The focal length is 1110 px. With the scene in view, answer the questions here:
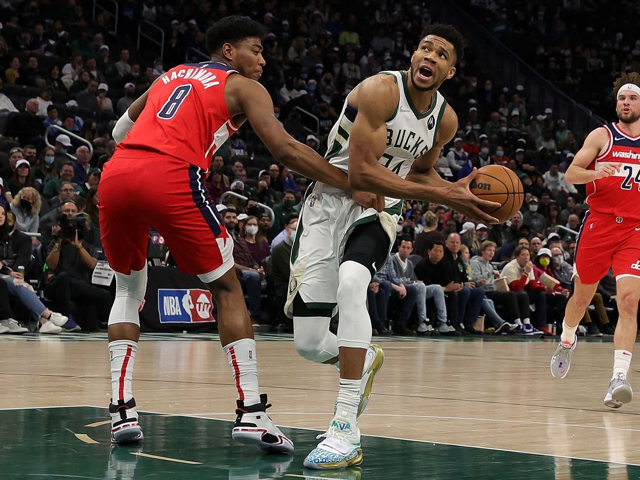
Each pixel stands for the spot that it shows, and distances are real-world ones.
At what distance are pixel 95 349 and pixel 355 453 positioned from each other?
6.70 metres

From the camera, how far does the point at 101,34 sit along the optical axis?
69.9 feet

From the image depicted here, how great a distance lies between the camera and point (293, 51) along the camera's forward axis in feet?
79.0

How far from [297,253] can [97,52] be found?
15.9 metres

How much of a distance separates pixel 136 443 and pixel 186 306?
969 cm

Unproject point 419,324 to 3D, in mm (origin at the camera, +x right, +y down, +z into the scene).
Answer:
(1486, 1261, 16450)

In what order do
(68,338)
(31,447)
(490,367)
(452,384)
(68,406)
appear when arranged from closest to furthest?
(31,447), (68,406), (452,384), (490,367), (68,338)

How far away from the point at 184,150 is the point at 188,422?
161cm

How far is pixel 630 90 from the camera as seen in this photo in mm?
8340

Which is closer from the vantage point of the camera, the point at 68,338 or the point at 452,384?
the point at 452,384

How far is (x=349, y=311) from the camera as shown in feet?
16.7

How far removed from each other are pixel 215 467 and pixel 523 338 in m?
12.3

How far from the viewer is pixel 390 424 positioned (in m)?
6.28

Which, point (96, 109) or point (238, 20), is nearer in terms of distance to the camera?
point (238, 20)

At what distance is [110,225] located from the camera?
17.8 ft

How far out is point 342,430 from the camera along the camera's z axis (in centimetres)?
485

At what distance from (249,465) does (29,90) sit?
575 inches

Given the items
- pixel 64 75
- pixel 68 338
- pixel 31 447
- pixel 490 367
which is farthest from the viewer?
pixel 64 75

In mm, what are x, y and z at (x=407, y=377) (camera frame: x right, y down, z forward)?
(728, 1141, 9190)

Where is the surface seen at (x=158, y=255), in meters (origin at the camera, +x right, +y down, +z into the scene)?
(-2.16, 0.21, 15.02)

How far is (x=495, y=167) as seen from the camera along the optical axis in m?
5.40

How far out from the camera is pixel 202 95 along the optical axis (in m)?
5.44

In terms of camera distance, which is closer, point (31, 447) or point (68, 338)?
point (31, 447)
